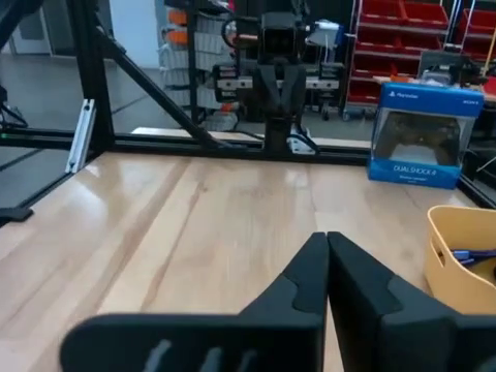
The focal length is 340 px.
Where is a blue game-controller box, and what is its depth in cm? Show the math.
Location: (422, 131)
Edge pixels: (419, 184), (431, 86)
Span in the image = √((431 − 419)² + (184 − 86)²) = 99 px
True span ≈ 18.5 cm
Depth = focal length × true span ÷ span in the image = 340 × 18.5 ÷ 99 = 63.5 cm
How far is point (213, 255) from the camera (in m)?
0.412
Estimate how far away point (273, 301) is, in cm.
6.2
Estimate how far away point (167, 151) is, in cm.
70.1
